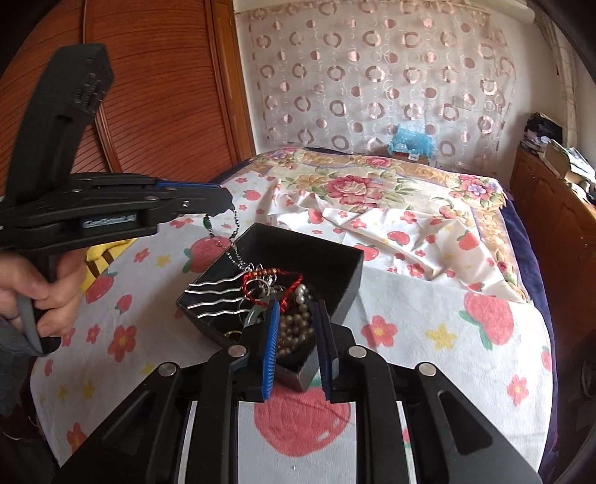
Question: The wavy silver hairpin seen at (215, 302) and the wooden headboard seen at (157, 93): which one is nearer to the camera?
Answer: The wavy silver hairpin

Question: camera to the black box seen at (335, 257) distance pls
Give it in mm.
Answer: 215 mm

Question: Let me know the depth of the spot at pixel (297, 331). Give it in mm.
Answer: 180 mm

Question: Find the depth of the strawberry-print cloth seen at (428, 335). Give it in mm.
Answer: 186 mm

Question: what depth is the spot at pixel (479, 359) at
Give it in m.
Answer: 0.151 m

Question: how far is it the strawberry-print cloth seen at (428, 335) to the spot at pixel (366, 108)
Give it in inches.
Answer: 74.9 in

